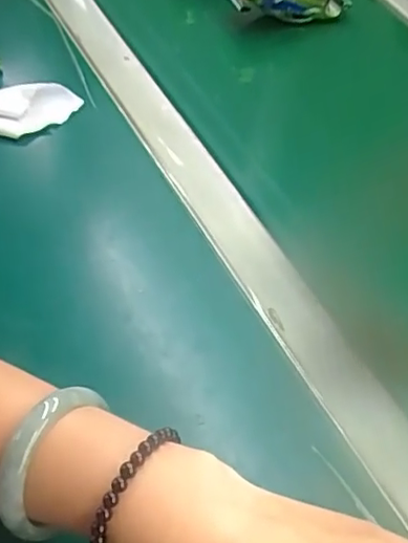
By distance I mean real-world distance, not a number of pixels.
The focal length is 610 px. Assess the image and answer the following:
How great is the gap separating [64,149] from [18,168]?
0.126 ft

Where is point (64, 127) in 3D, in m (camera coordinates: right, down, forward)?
(-0.108, -0.111, 0.496)

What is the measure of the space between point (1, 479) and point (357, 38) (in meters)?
0.583

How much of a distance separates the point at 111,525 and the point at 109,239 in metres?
0.250

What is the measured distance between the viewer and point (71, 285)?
0.424m

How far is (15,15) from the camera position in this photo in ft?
2.027

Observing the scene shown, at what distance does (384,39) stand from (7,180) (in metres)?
0.438

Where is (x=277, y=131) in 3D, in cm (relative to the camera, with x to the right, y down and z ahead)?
(8.2, -15.4, 69.0)

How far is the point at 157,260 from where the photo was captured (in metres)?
0.415

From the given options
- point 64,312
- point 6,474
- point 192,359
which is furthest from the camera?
point 64,312

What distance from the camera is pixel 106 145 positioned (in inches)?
19.03

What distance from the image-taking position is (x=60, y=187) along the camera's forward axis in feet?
1.544

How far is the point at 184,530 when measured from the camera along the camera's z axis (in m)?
0.210

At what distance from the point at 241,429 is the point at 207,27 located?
0.480 m

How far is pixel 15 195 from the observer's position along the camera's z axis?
47.1 centimetres

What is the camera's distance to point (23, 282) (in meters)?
0.440

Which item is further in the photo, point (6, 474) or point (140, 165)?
point (140, 165)

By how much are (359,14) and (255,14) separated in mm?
128

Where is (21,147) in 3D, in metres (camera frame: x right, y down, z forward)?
(-0.137, -0.092, 0.479)

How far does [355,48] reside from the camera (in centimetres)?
65.1

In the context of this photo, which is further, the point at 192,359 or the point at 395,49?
the point at 395,49

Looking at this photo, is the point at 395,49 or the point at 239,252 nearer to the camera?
the point at 239,252

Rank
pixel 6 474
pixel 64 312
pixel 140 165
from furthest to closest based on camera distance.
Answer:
pixel 140 165 > pixel 64 312 > pixel 6 474
